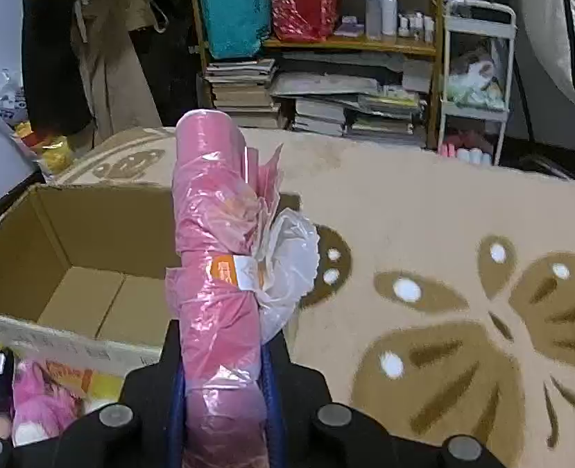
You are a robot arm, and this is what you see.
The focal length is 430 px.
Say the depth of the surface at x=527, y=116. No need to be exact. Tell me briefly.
The depth is 1.25 meters.
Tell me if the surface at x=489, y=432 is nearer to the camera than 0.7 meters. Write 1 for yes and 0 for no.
1
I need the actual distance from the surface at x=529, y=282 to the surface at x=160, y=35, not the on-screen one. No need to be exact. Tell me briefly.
I'd say 1.20 meters.
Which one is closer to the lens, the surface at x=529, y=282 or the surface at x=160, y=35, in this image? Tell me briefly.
That would be the surface at x=529, y=282.
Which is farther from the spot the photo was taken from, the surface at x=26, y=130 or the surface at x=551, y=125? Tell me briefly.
Looks like the surface at x=551, y=125.
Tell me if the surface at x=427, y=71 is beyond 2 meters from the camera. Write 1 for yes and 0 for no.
0
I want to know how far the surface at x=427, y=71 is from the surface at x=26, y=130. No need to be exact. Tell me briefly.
Around 1.18 meters.
